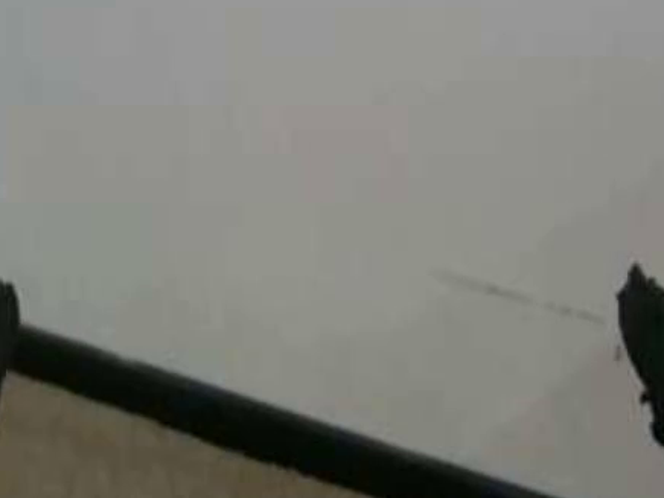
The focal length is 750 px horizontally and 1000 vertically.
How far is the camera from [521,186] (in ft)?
1.938

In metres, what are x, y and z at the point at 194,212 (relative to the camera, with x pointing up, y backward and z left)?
(0.025, -0.683, 0.130)

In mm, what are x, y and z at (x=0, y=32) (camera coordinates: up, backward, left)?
(149, -664, 305)

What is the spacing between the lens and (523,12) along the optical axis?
21.35 inches

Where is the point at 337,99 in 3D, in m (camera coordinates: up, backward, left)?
(0.089, -0.604, -0.002)

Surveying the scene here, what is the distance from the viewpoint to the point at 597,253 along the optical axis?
59.4 cm

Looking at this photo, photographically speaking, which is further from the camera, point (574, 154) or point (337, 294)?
point (337, 294)

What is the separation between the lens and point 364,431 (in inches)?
28.69

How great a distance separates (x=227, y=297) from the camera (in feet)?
2.335

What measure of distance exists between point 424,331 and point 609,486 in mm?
195

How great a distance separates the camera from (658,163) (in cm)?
55.6

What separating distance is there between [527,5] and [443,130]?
92mm

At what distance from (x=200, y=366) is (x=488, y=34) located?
1.244 ft

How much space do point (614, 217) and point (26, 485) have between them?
22.35 inches

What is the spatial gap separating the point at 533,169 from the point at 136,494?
0.435 m

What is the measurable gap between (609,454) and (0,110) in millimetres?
610

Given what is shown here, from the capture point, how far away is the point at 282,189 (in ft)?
2.129

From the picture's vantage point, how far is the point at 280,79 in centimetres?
61.0

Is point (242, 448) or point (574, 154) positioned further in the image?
point (242, 448)

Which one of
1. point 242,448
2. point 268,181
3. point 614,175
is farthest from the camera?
point 242,448

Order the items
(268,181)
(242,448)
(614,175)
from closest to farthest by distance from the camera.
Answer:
(614,175) < (268,181) < (242,448)

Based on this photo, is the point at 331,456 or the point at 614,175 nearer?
the point at 614,175

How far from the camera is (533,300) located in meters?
0.624
